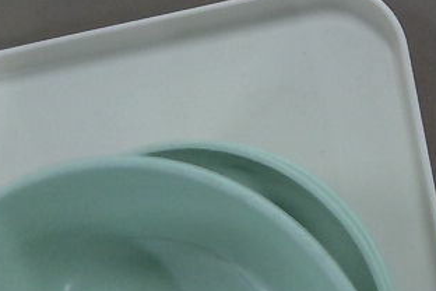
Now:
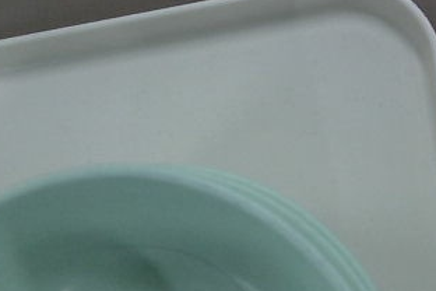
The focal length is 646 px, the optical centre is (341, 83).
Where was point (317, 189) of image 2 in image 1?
[308, 158]
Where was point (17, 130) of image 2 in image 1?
[55, 116]
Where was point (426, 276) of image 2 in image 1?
[399, 226]
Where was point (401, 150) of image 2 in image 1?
[376, 124]
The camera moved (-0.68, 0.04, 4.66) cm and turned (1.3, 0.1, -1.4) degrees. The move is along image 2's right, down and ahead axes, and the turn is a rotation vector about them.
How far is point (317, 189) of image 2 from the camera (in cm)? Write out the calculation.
In image 1: (308, 158)
Lens distortion: small
With the camera's turn undone = (308, 158) rotated by (-1.3, -0.1, 1.4) degrees = (305, 172)
Disparity in y = 172 − 189 = -17 px
Pixels from centre = 172 − 83 = 89 px
Depth = (focal length × move down − pixels from centre × move ahead) ÷ disparity = (646 × 0.04 − 89 × 4.66) ÷ (-17) = (25.84 − 414.74) ÷ (-17) = -388.9 ÷ (-17) = 22.9 cm
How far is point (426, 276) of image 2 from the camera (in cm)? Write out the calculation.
In image 1: (399, 226)
Lens distortion: small
With the camera's turn undone = (399, 226) rotated by (-1.3, -0.1, 1.4) degrees = (394, 243)
Disparity in y = 243 − 276 = -33 px
Pixels from centre = 243 − 83 = 160 px
Depth = (focal length × move down − pixels from centre × move ahead) ÷ disparity = (646 × 0.04 − 160 × 4.66) ÷ (-33) = (25.84 − 745.6) ÷ (-33) = -719.76 ÷ (-33) = 21.8 cm
